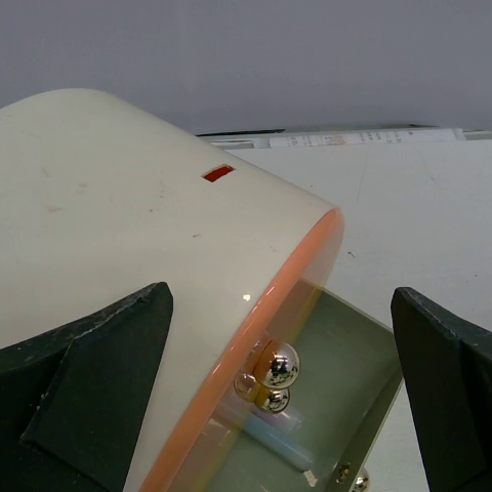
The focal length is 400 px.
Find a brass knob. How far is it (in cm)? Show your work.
Pixel: (272, 400)
Opposite edges: (254, 400), (288, 401)
Apparent size = sqrt((288 - 254)^2 + (401 - 400)^2) = 34 px
Actual size ≈ 2.2 cm
Depth = focal length * actual size / apparent size = 400 * 2.2 / 34 = 25.9 cm
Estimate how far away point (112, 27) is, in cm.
40.2
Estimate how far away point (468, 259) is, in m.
0.481
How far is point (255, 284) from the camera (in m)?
0.158
